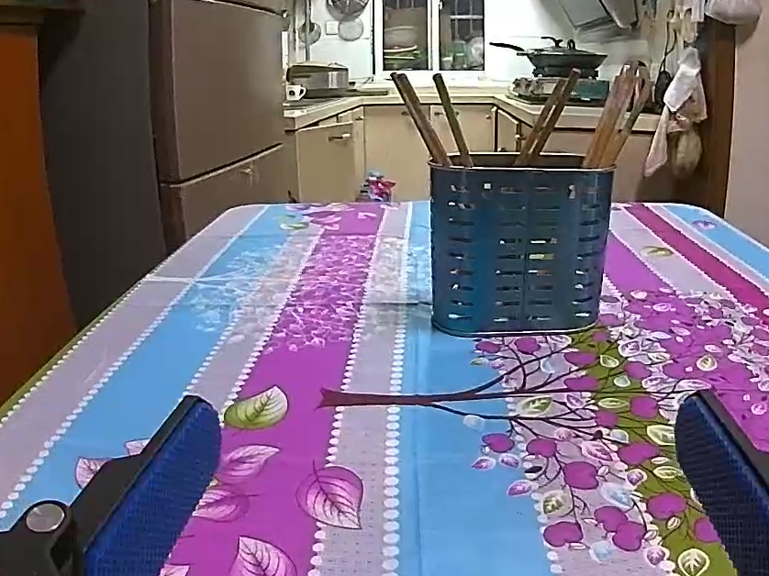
Prompt: Is more or less of the grey fridge at (156, 2) found on the photo's right half than on its left half?
Response: Less.

Prompt: Hooking the grey fridge at (156, 2) and towing it leftward across the picture would take it which way, toward the centre or away from the centre?
Response: Away from the centre.

